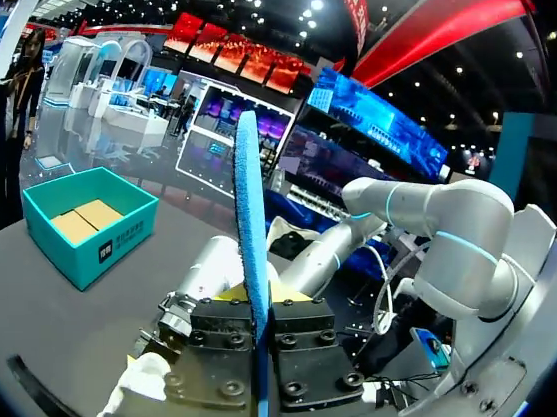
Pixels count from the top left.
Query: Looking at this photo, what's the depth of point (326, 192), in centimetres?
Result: Depth: 228.4cm.
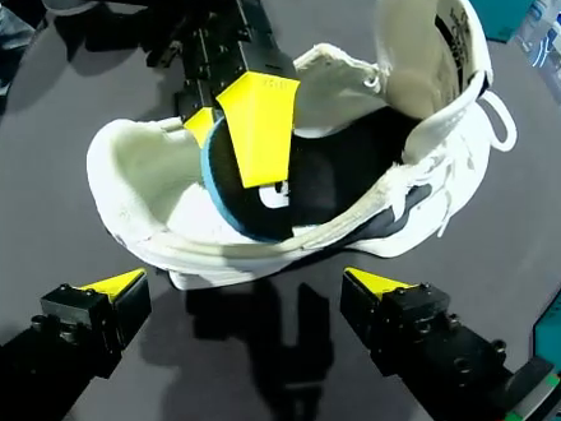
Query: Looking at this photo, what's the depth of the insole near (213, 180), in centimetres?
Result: Depth: 9.3cm.
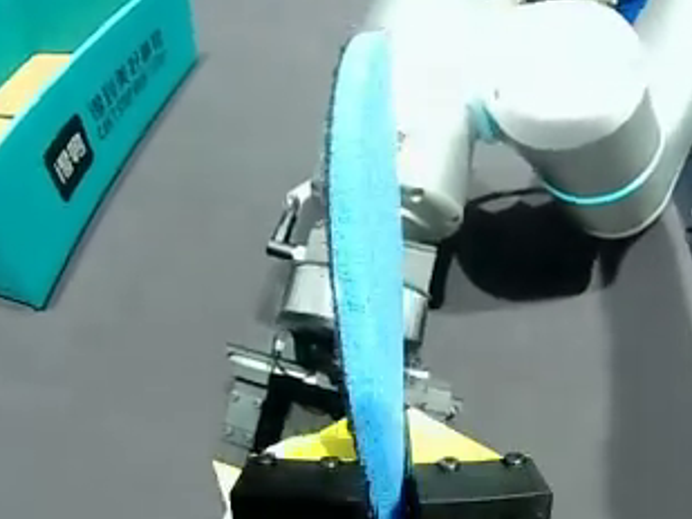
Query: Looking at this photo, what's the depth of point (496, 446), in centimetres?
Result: Depth: 30.7cm.
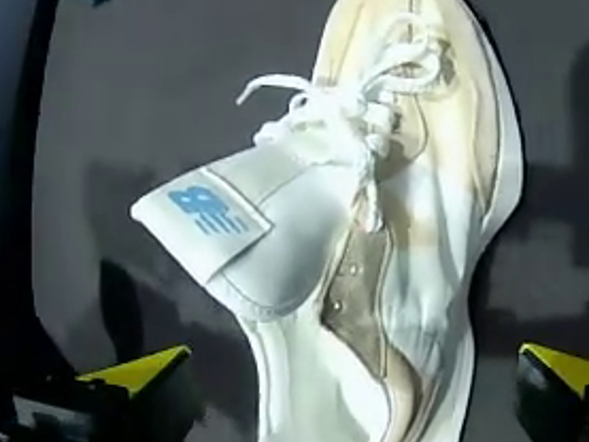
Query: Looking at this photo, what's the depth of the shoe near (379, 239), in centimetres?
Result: Depth: 16.9cm.
